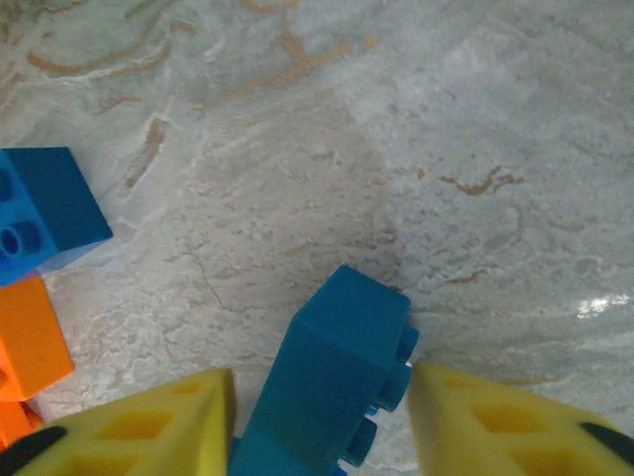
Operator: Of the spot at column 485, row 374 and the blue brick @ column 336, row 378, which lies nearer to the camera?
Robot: The blue brick @ column 336, row 378
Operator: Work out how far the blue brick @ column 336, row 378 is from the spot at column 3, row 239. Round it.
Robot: 10 cm
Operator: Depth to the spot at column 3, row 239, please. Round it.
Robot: 10 cm
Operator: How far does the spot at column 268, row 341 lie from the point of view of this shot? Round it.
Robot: 11 cm
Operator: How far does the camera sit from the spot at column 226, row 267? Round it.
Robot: 11 cm
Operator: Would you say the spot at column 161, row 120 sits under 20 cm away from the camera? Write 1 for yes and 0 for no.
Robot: 1
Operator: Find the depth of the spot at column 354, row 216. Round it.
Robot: 9 cm
